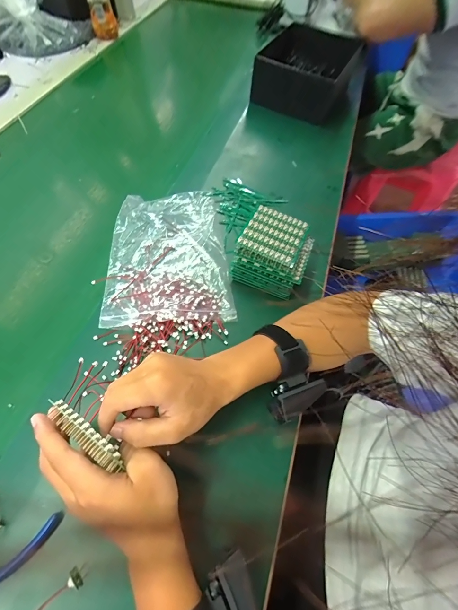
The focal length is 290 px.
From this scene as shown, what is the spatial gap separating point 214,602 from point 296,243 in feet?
1.22

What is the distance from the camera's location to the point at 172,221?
46.5 centimetres

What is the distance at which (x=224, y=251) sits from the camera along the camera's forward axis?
448mm

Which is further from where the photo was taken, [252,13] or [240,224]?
[252,13]

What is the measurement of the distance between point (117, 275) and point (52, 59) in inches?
29.56

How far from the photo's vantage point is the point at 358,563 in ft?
1.23

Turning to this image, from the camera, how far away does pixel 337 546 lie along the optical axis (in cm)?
40.8

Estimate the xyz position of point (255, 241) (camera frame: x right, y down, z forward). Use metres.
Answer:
(0.035, -0.084, 0.380)

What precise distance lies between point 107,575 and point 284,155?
27.77 inches

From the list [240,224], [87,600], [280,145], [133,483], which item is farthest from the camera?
[280,145]

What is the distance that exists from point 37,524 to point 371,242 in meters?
0.99

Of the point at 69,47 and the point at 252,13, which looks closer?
the point at 69,47

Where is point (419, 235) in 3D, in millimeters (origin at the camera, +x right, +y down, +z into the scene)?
(610, -223, 922)

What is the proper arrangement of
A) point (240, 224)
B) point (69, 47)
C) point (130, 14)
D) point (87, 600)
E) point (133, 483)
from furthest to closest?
point (130, 14) > point (69, 47) > point (240, 224) > point (87, 600) > point (133, 483)

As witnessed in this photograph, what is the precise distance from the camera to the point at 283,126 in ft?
2.23

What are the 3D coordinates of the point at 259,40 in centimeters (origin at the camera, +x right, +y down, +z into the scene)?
(9.6, -83.3, 90.8)

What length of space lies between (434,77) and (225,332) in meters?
1.39

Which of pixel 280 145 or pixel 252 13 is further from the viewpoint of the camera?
pixel 252 13

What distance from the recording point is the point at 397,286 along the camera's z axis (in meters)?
0.96

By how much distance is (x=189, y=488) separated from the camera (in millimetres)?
307

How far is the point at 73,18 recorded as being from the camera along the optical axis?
0.81 m

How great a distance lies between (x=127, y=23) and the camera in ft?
2.86

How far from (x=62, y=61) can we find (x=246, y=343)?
91.5cm
